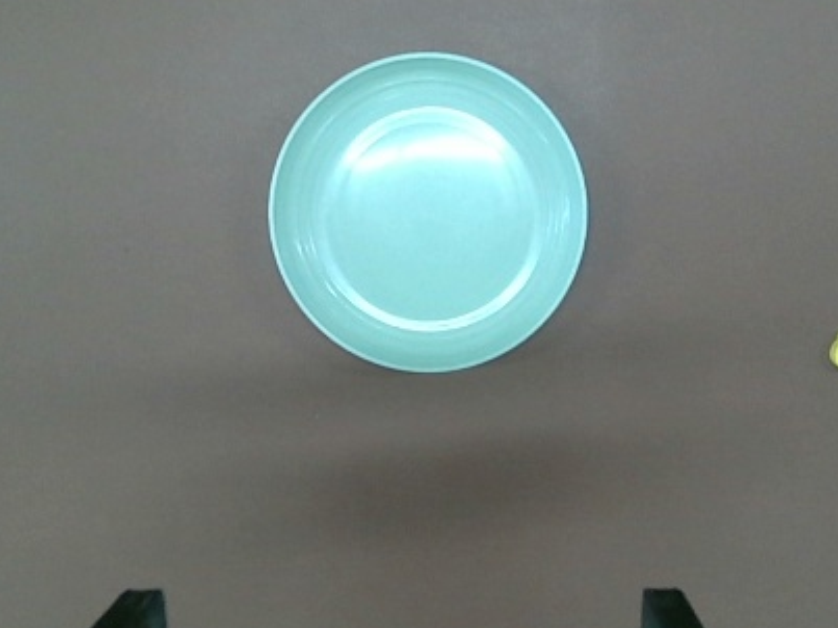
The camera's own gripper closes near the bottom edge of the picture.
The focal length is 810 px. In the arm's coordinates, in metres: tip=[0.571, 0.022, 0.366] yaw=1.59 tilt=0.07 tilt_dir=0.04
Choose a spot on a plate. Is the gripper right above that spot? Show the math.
Plate: pixel (425, 184)
Where the gripper would land: (441, 311)
Offset right in the image ≈ -0.008 m
Offset up in the image ≈ 0.082 m
Image right, in the arm's axes = (cos(yaw), sin(yaw)) = (cos(1.59), sin(1.59)) = (-0.019, 1.000)
Image up, in the arm's axes = (-sin(yaw), cos(yaw)) = (-1.000, -0.019)
Move = offset right × image right + offset up × image up = -0.008 × (-0.019, 1.000) + 0.082 × (-1.000, -0.019) = (-0.082, -0.010) m
Target = tip + move = (0.571, 0.022) + (-0.082, -0.010) = (0.489, 0.012) m
Distance to move = √((-0.082)² + (-0.010)²) = 0.083 m
Lined up (within 0.02 m)? 0.083 ≥ 0.02, so no
